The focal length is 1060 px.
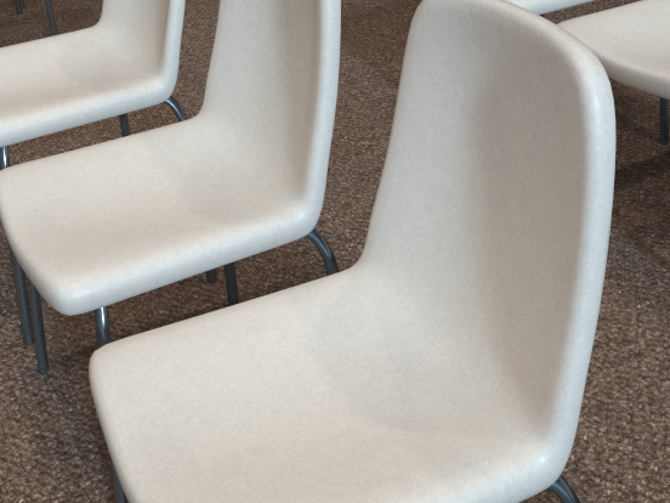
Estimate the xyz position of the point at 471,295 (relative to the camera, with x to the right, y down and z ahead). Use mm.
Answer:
(171, 52, 1418)

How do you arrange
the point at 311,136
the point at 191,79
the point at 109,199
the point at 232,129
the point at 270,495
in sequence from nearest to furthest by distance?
1. the point at 270,495
2. the point at 311,136
3. the point at 109,199
4. the point at 232,129
5. the point at 191,79

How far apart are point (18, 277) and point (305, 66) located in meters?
0.80

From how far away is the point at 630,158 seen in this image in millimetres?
2799

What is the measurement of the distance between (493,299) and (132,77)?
111cm

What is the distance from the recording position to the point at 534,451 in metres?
1.26

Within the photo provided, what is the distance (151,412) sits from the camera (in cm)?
134

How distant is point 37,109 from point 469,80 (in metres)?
1.05

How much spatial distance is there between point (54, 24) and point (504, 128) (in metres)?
2.59

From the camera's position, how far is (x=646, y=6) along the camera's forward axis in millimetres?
2405

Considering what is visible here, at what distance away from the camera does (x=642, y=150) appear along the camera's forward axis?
2.84 m

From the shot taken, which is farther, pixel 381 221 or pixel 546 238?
pixel 381 221

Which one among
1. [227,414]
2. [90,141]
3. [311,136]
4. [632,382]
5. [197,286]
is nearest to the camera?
[227,414]

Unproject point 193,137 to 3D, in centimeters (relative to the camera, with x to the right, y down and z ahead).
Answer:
(-26, -20, 195)

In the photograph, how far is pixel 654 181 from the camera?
2.70 meters

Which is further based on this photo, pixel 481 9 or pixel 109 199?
pixel 109 199

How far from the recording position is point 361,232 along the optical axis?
8.36 ft

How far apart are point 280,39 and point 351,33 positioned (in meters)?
1.86

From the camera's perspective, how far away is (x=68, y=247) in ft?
5.43

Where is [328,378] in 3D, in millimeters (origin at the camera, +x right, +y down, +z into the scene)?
(-10, 153, 1405)

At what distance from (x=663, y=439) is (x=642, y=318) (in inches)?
13.1

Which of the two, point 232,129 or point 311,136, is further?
point 232,129

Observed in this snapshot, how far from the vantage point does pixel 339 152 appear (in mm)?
2890
